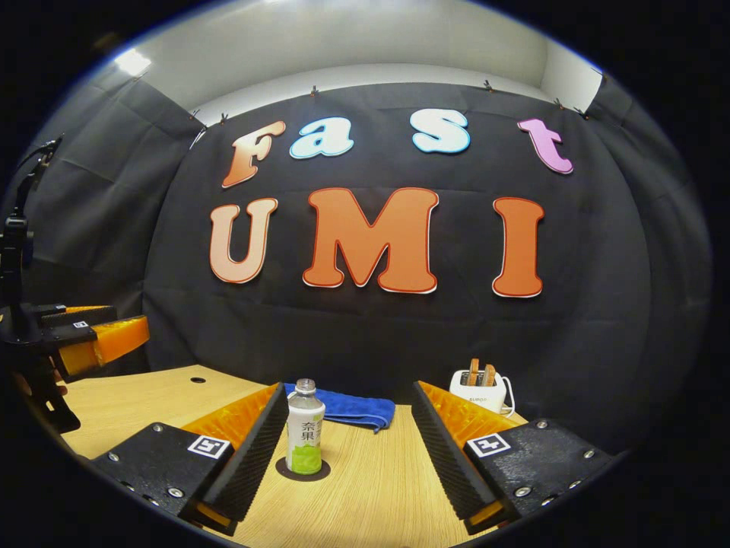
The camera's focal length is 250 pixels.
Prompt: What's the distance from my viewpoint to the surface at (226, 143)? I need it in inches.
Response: 32.9 inches

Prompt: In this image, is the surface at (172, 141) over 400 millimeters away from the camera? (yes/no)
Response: yes

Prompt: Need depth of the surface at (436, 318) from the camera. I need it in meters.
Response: 0.548 meters

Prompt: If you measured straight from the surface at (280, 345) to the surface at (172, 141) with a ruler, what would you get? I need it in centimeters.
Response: 136.5 centimeters

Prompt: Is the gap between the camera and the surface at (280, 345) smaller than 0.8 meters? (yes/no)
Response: yes

